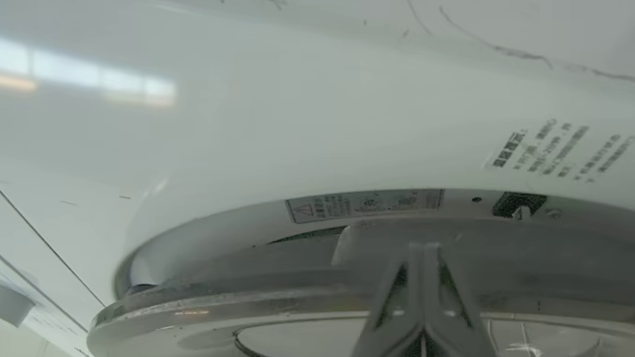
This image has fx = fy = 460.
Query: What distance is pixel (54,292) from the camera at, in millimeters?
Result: 352
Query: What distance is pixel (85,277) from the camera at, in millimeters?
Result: 314
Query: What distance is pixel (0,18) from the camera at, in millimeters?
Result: 156
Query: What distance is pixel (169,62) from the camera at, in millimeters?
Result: 162
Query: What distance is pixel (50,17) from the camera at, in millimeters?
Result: 154
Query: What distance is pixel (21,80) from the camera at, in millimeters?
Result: 176
